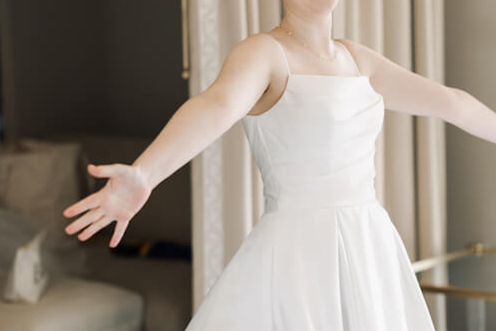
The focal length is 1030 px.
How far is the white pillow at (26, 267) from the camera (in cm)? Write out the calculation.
Edge pixels: (41, 231), (24, 303)
Physical span ≈ 24.0 cm
Span in pixels = √((41 − 24)² + (303 − 231)²) = 74 px
Distance from the camera = focal length × physical span / span in pixels = 1030 × 24.0 / 74 = 334.1 cm
